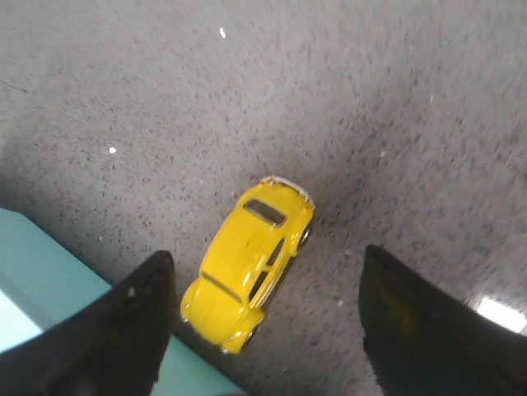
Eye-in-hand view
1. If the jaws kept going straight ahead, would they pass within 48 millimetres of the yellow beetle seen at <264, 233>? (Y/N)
Y
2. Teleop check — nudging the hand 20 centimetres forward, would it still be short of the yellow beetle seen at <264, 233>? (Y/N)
N
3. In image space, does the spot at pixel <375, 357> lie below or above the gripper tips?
below
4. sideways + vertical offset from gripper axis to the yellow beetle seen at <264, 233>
right by 2 millimetres, then down by 36 millimetres
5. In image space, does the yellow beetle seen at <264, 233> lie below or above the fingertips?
above
